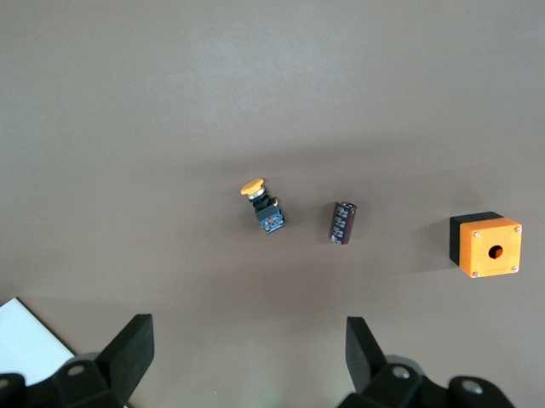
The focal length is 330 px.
Point to the cube, then give the depth in cm. (487, 246), 47.3 centimeters
What is the depth separation between pixel (229, 111) and pixel (185, 388), the farther of the two? Give it in cm. Reply in plain English. Depth-wise, pixel (185, 388) exceeds pixel (229, 111) by 14.8 centimeters.
